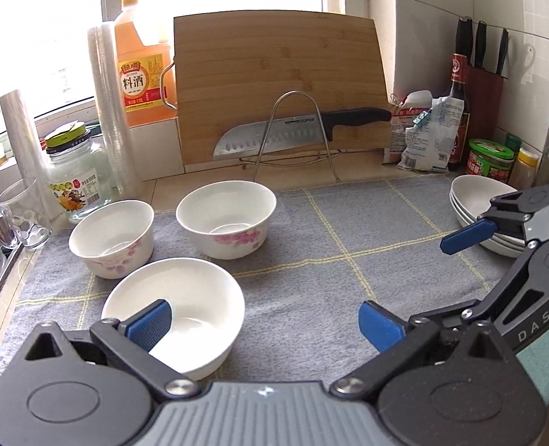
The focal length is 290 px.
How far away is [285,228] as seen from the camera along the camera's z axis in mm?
359

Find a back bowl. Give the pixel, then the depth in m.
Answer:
(226, 218), 0.356 m

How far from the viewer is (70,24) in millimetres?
396

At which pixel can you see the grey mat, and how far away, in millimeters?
(346, 291), 274 millimeters

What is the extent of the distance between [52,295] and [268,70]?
0.433 metres

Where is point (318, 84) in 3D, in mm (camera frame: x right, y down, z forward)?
(71, -221, 420)

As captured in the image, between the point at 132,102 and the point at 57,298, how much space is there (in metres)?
0.338

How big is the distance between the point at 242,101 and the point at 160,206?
0.666 feet

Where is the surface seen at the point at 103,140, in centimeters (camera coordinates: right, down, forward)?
(-28.4, -14.0, 40.6)

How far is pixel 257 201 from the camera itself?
343 mm

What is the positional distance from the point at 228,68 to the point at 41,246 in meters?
0.400

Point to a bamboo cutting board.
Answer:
(280,83)

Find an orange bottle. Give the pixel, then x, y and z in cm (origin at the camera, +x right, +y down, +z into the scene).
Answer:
(141, 71), at (-21.9, -25.5, 39.6)

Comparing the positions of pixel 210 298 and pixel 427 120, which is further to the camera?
pixel 427 120

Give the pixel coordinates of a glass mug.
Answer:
[23, 218]

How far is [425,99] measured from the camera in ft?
1.598

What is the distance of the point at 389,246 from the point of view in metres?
0.328

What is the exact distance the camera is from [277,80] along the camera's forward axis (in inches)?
16.00

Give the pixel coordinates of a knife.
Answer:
[300, 133]

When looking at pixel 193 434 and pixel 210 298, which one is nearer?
pixel 193 434

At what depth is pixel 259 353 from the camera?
0.728 feet

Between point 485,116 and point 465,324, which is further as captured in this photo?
point 485,116

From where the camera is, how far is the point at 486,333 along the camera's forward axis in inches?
2.75
